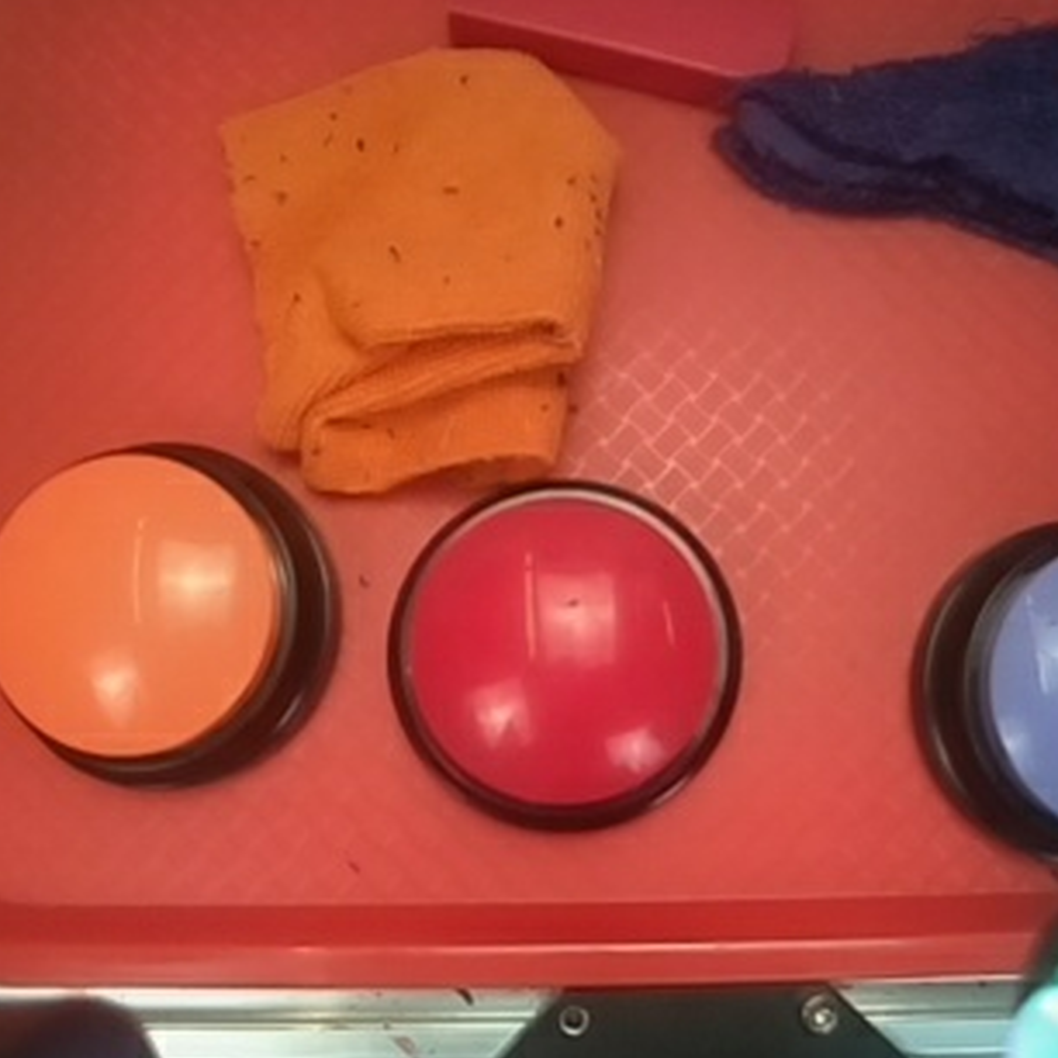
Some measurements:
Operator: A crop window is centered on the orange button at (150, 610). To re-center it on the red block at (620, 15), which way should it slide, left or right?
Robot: Right
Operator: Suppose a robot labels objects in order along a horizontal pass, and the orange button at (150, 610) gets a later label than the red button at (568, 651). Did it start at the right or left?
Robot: Right
